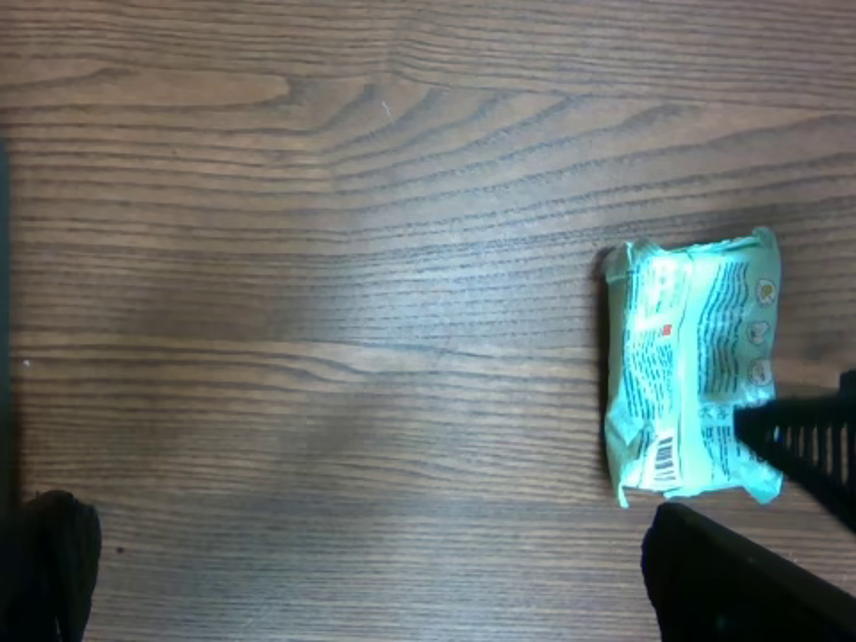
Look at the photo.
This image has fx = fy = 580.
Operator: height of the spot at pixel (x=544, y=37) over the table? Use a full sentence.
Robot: Relative to the table, the height of the spot at pixel (x=544, y=37) is 0.0 cm.
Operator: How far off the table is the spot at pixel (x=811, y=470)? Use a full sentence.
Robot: The spot at pixel (x=811, y=470) is 6.9 cm above the table.
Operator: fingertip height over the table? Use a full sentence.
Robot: To bring its tips level with the table, the hand must descend 17.3 cm.
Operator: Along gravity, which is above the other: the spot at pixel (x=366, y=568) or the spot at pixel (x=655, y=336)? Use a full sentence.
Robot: Of the spot at pixel (x=366, y=568) and the spot at pixel (x=655, y=336), the spot at pixel (x=655, y=336) is higher.
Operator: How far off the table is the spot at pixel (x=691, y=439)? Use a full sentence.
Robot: Relative to the table, the height of the spot at pixel (x=691, y=439) is 2.1 cm.
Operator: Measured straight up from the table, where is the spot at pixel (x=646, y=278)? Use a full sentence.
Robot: Measured up from the table, the spot at pixel (x=646, y=278) is at 2.5 cm.
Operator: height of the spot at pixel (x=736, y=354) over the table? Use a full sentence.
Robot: The spot at pixel (x=736, y=354) is 2.5 cm above the table.
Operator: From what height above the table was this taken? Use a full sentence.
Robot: The lens's height over the table is 26.8 cm.
